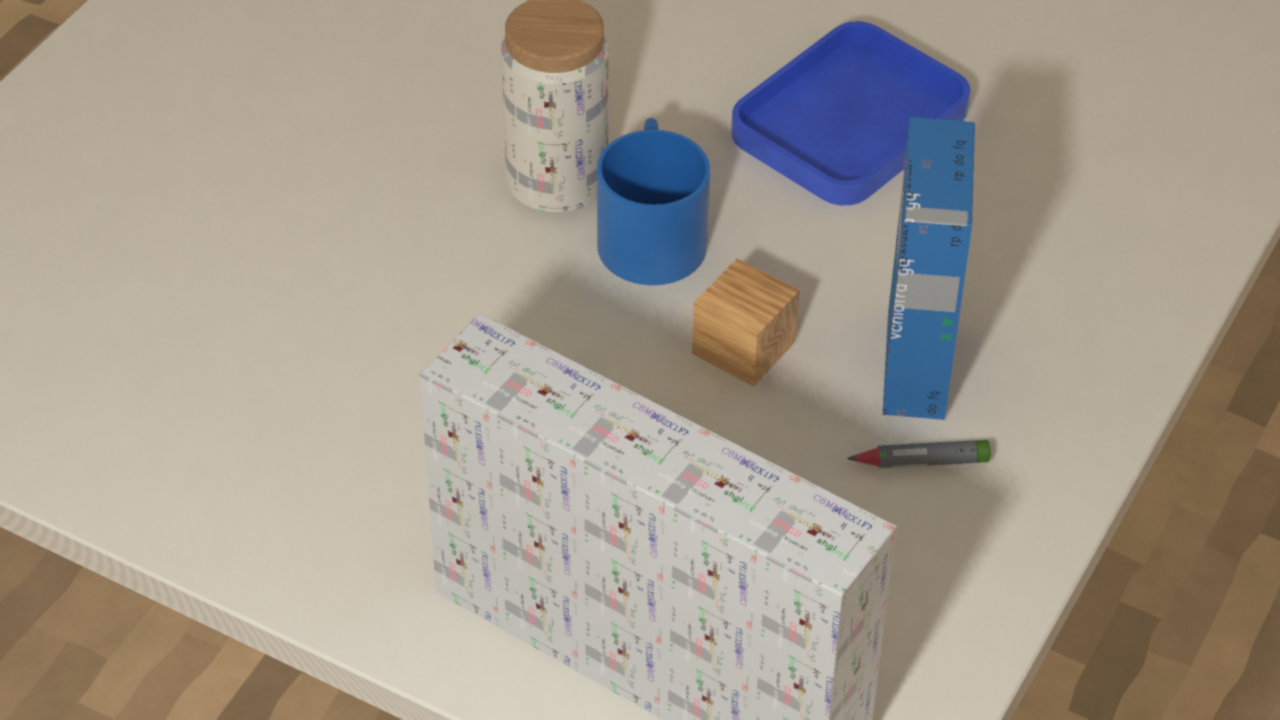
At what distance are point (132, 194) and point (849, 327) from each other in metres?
0.530

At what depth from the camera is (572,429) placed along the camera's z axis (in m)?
1.546

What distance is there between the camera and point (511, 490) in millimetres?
1597

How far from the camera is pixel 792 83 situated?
205.4 centimetres

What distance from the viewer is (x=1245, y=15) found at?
2.117 m

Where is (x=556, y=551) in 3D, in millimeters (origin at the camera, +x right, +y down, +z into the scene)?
(-50, 114, 1611)

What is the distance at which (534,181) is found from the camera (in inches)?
76.21

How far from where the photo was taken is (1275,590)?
9.291ft

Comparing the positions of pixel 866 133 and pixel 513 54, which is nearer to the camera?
pixel 513 54

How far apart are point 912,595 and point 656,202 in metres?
0.384

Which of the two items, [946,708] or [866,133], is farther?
[866,133]

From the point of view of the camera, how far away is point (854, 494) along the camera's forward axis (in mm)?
1787

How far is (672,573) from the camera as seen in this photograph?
5.095ft

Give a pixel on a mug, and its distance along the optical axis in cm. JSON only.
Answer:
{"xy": [646, 229], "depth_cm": 187.3}

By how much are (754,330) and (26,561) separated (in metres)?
1.274

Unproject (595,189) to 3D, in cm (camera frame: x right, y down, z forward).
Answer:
(-3.2, -12.3, 195.5)

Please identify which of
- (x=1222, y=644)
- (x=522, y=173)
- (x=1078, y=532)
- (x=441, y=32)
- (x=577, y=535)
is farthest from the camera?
(x=1222, y=644)

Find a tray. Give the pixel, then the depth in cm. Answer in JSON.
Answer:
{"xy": [846, 111], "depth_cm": 203.4}

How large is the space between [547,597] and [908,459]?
0.933 feet
